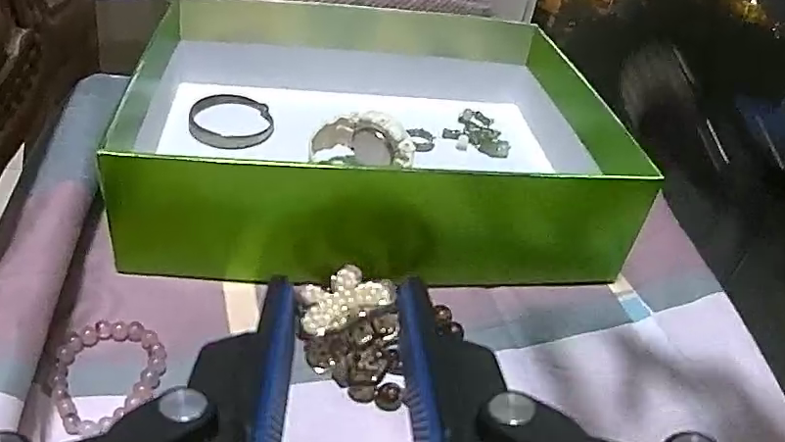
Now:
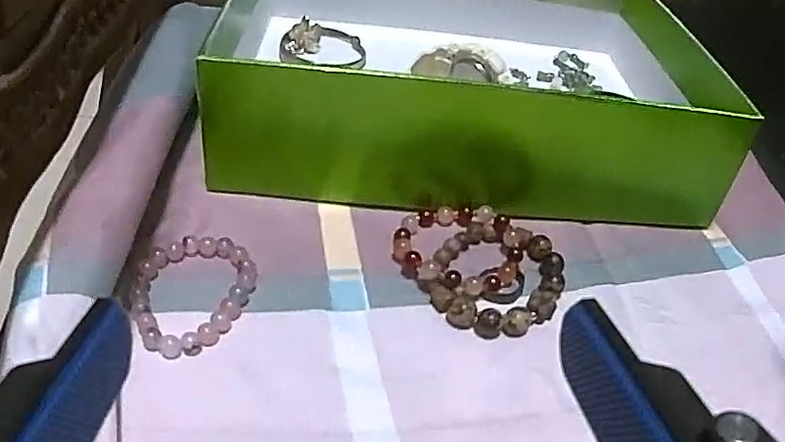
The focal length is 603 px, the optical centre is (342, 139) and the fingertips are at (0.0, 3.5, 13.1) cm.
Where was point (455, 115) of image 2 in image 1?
[354, 193]
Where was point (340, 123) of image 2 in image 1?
[240, 207]
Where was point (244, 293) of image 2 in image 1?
[155, 376]
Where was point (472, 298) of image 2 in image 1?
[372, 372]
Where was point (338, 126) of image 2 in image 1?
[239, 210]
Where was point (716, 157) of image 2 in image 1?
[619, 213]
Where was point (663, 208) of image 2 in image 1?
[567, 266]
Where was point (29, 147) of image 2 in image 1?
out of view
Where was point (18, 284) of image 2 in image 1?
out of view
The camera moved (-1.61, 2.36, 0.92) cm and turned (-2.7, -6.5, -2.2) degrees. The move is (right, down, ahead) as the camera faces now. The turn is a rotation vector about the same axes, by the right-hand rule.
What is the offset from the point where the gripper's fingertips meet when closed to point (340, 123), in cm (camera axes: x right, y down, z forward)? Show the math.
Match in image 1: (240, 207)
Lens distortion: small
Without the rotation = (240, 207) rotated by (2.7, 6.5, 2.2) degrees = (308, 175)
Disparity in y = 175 - 123 = 52 px
Pixels from centre = 175 - 139 = 36 px
Depth = (focal length * move down - pixels from centre * move ahead) / disparity = (603 * 2.36 - 36 * 0.92) / 52 = (1423.08 - 33.12) / 52 = 1389.96 / 52 = 26.7 cm
Right of the camera = (x - centre x) * depth / focal length = (340 - 342) * 26.7 / 603 = -0.1 cm
Down from the camera = (y - centre y) * depth / focal length = (123 - 139) * 26.7 / 603 = -0.7 cm
Offset = (right, down, depth) - fingertips = (-0.1, -0.7, 26.7) - (0.0, 3.5, 13.1) = (-0.1, -4.2, 13.6) cm
Would closing now pinch that exact spot? no
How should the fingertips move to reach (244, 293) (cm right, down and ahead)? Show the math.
Match in image 1: (155, 376)
Lens distortion: too large to triangulate
Depth by eye: about 23.4 cm
Right of the camera: about -4.0 cm
Down from the camera: about 6.1 cm
Offset = (right, down, depth) - fingertips = (-4.0, 6.1, 23.4) - (0.0, 3.5, 13.1) = (-4.0, 2.6, 10.3) cm
Would closing now pinch that exact spot? no
